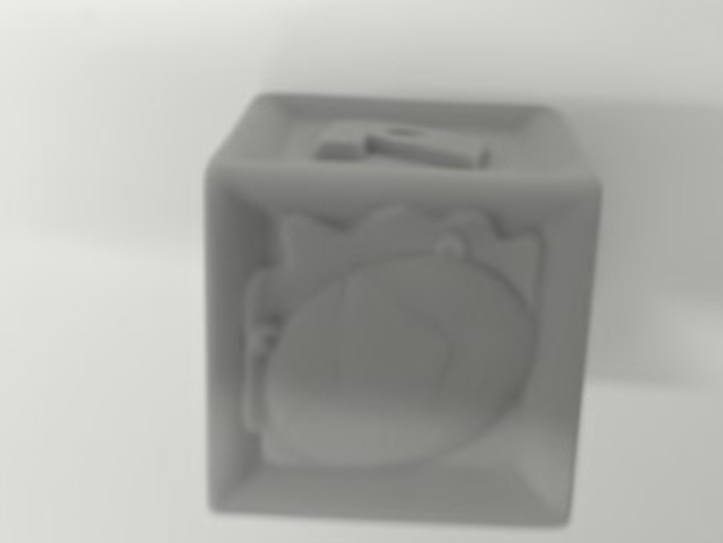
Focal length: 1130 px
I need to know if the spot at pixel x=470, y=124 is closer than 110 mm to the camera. No
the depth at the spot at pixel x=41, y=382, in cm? 22.2 cm
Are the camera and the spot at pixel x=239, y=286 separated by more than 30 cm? No
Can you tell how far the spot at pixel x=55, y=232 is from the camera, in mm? 212 mm
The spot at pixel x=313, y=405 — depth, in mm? 163 mm
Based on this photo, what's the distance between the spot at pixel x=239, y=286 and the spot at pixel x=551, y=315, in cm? 4.4 cm
